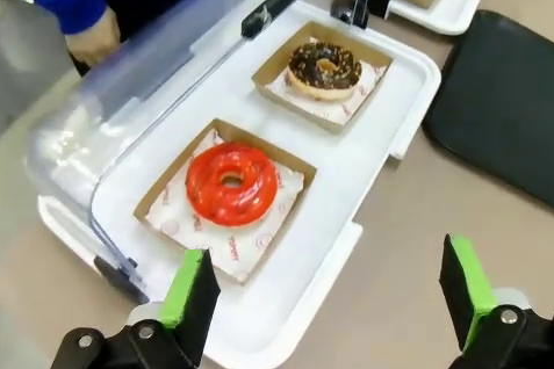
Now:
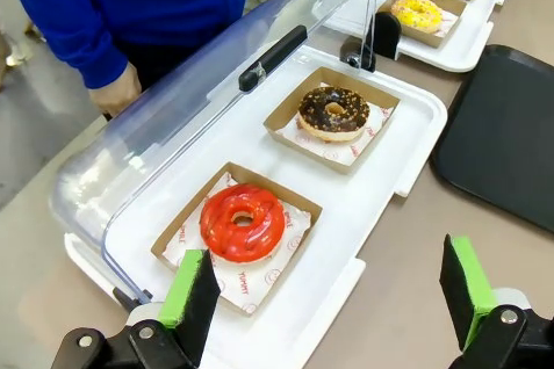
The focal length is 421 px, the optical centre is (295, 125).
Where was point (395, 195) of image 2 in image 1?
[390, 157]
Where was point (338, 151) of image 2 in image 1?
[329, 109]
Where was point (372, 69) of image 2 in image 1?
[364, 25]
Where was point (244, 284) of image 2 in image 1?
[234, 250]
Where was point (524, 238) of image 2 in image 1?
[518, 206]
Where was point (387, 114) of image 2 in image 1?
[379, 73]
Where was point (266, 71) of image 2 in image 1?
[272, 16]
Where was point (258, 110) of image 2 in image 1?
[245, 64]
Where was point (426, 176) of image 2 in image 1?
[420, 139]
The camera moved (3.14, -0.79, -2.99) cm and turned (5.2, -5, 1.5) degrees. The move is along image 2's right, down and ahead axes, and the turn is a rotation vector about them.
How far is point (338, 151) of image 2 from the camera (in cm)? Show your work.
Match in image 1: (329, 109)
Lens distortion: small
With the camera's turn undone = (329, 109) rotated by (-5.2, 5, -1.5) degrees = (366, 146)
Shift in x = 366 − 338 = 28 px
Pixels from centre = 366 − 295 = 71 px
Depth = (focal length × move right − pixels from centre × move ahead) / shift = (421 × 3.14 − 71 × (-2.99)) / 28 = (1321.94 − (-212.29)) / 28 = 1534.23 / 28 = 54.8 cm
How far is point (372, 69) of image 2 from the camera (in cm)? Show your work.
Match in image 1: (364, 25)
Lens distortion: small
With the camera's turn undone = (364, 25) rotated by (-5.2, 5, -1.5) degrees = (399, 61)
Shift in x = 399 − 372 = 27 px
Pixels from centre = 399 − 295 = 104 px
Depth = (focal length × move right − pixels from centre × move ahead) / shift = (421 × 3.14 − 104 × (-2.99)) / 27 = (1321.94 − (-310.96)) / 27 = 1632.9 / 27 = 60.5 cm
